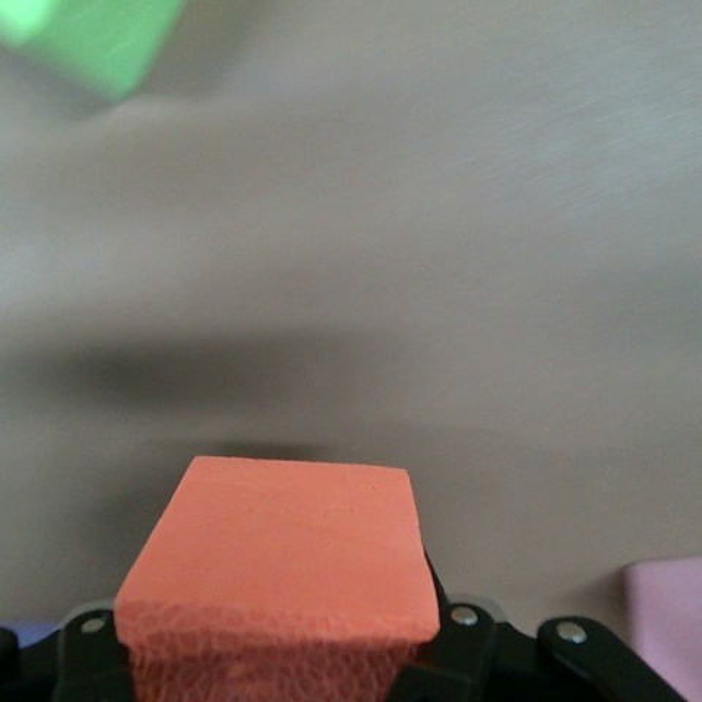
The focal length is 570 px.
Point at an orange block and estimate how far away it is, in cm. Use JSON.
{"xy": [280, 584], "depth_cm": 10.6}
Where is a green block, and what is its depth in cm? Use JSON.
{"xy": [101, 43], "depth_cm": 17.8}
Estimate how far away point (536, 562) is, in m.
0.23
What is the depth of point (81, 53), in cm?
17.3
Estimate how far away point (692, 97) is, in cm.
19.3
